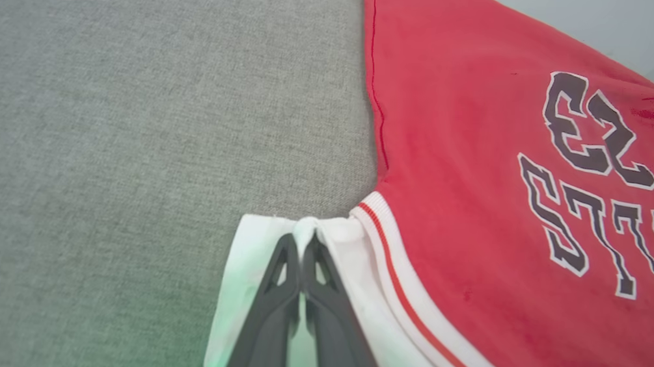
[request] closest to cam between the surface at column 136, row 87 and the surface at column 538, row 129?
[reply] surface at column 136, row 87
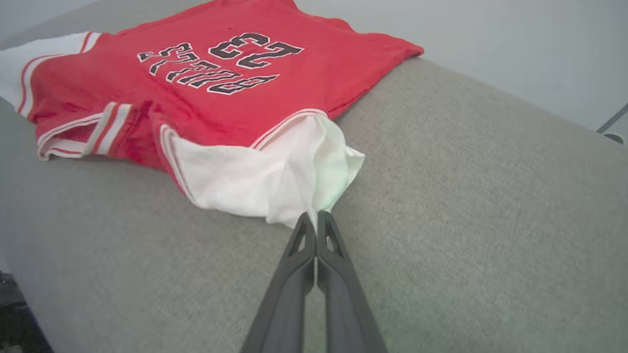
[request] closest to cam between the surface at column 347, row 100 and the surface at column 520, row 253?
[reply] surface at column 520, row 253
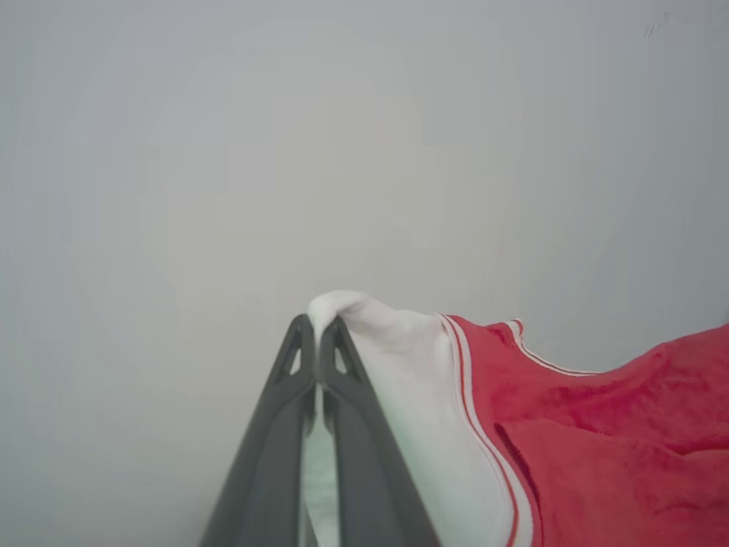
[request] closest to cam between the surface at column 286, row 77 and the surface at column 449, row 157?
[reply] surface at column 286, row 77
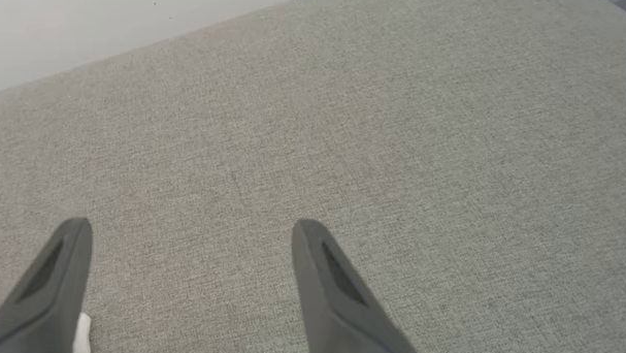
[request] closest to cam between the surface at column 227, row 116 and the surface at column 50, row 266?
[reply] surface at column 50, row 266
